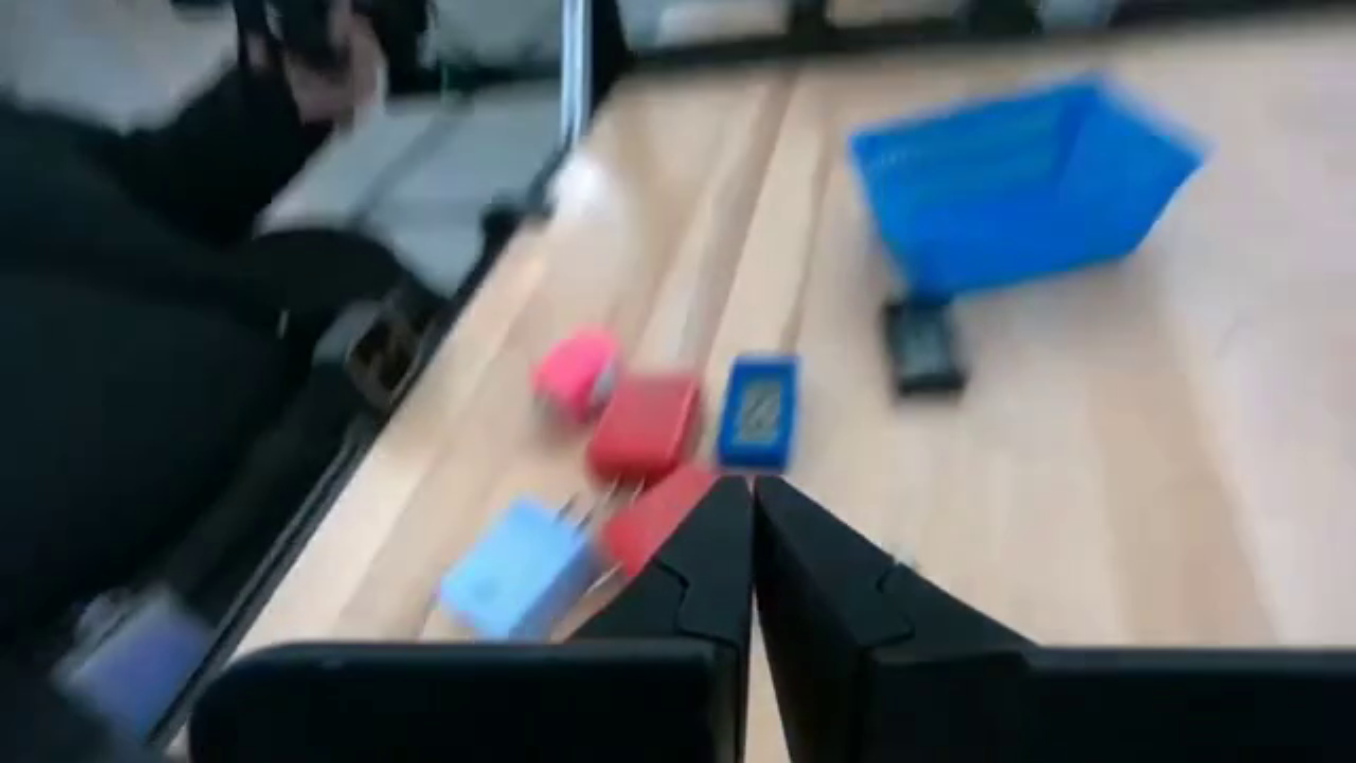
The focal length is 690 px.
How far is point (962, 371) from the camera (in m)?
0.331
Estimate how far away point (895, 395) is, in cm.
34.7
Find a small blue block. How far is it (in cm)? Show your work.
Pixel: (759, 393)
Edges: (726, 407), (795, 416)
Apparent span = √((795 - 726)² + (416 - 407)²) = 70 px
Actual span ≈ 3.4 cm
Depth = focal length · actual span / apparent span = 690 · 3.4 / 70 = 33.5 cm
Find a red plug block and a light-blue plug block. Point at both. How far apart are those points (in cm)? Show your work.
Red plug block: pixel (647, 520), depth ≈ 28.9 cm
Light-blue plug block: pixel (520, 579), depth ≈ 28.2 cm
Difference across the image ≈ 5.7 cm
Depth difference = 28.9 - 28.2 = 0.7 cm
Straight-line distance = √(difference across the image² + depth difference²) = √(5.7² + 0.7²) = 5.7 cm
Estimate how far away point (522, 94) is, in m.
0.732
